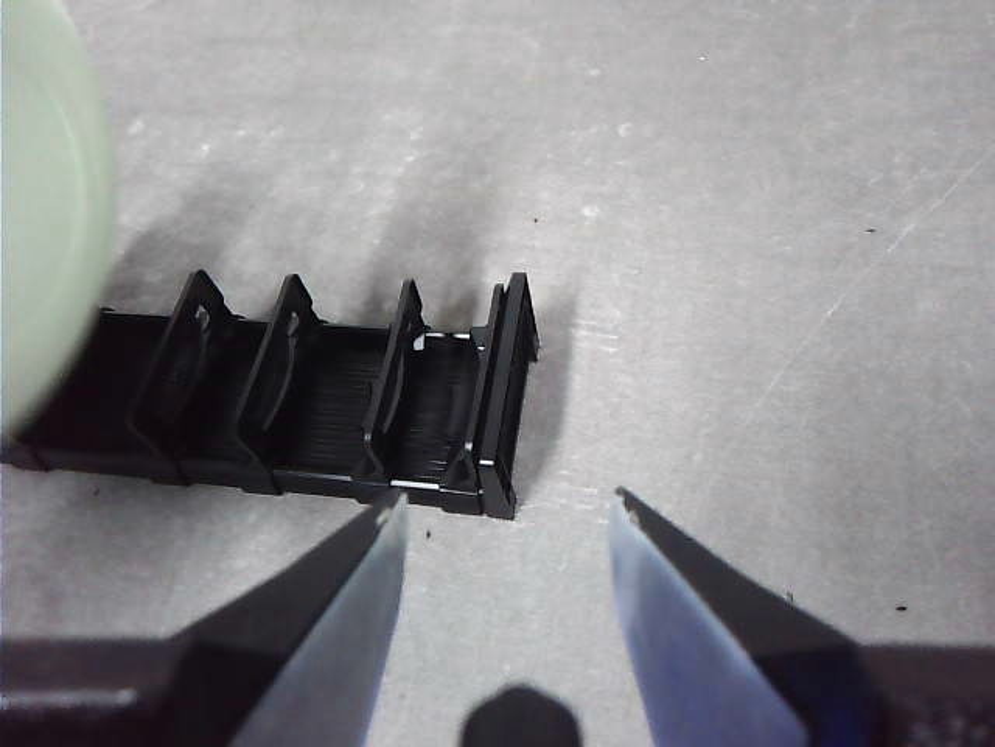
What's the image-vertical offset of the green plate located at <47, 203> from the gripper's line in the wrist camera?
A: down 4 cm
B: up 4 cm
B
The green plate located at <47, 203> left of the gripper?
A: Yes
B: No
A
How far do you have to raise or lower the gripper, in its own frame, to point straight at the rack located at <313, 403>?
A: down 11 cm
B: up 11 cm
A
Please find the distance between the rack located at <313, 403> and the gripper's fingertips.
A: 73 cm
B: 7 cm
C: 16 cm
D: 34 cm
D
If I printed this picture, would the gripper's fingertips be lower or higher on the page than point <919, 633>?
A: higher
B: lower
A
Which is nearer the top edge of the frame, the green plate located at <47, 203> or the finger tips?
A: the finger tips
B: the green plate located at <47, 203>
B
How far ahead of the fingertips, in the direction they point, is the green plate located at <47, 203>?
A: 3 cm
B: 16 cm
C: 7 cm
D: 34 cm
B
